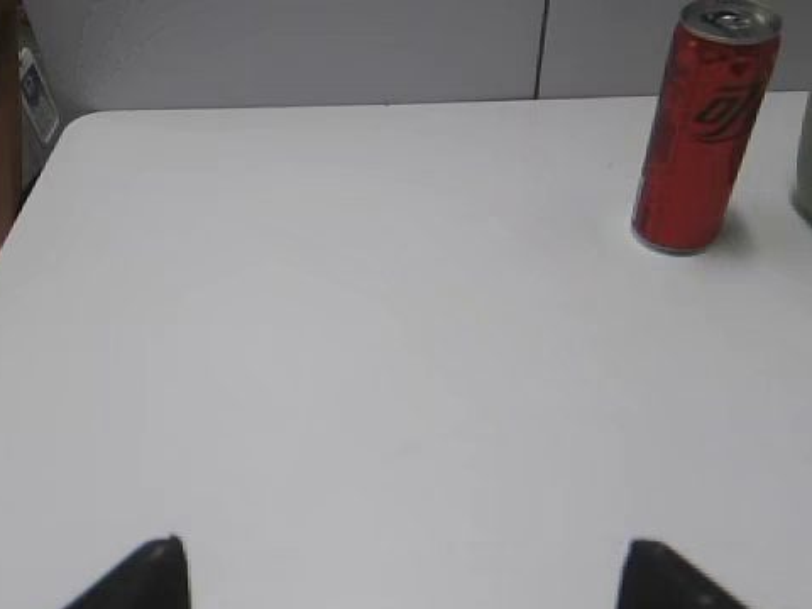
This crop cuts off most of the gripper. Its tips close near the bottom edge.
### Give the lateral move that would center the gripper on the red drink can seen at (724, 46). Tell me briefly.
Estimate: 17.2 cm right.

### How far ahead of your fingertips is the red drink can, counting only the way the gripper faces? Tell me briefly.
The red drink can: 36.9 cm.

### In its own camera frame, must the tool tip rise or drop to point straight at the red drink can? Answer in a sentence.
It's up.

